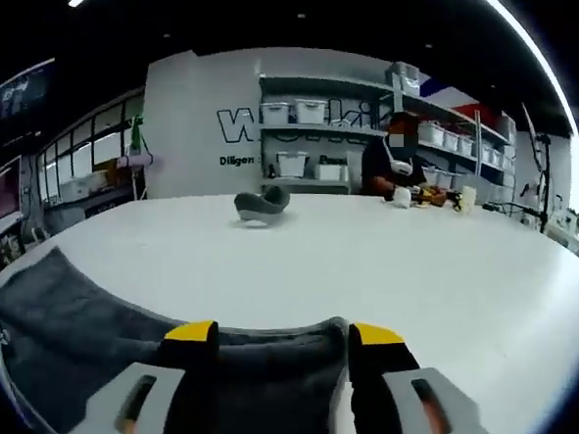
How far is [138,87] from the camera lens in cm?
233.8

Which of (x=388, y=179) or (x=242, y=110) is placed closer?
(x=388, y=179)

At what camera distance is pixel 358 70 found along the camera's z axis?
220.0cm

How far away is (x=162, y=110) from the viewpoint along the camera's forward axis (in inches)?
82.63

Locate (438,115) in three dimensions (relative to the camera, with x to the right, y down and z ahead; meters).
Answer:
(2.140, -1.492, 2.136)

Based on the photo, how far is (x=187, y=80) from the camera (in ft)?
6.750

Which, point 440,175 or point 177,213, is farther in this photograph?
point 440,175

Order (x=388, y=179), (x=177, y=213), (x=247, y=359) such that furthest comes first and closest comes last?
(x=388, y=179) → (x=177, y=213) → (x=247, y=359)

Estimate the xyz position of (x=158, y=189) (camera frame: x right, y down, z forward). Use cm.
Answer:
(-177.7, -39.4, 239.7)

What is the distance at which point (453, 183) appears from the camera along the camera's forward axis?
222.9cm

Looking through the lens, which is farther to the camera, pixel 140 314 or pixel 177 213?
pixel 177 213

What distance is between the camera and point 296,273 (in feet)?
1.009

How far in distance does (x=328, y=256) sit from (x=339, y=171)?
6.138ft

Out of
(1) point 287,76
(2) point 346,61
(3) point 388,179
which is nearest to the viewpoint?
(3) point 388,179

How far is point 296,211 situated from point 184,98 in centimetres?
254.0

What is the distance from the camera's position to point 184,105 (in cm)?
217.0

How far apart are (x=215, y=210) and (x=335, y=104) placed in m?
2.338

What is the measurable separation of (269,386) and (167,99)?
304.8cm

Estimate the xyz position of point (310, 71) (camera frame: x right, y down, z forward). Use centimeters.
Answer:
(27.9, -190.9, 220.4)

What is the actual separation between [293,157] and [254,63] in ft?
4.922

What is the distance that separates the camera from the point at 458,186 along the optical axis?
6.952 feet

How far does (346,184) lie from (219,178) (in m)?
1.583

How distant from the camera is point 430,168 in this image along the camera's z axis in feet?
7.115
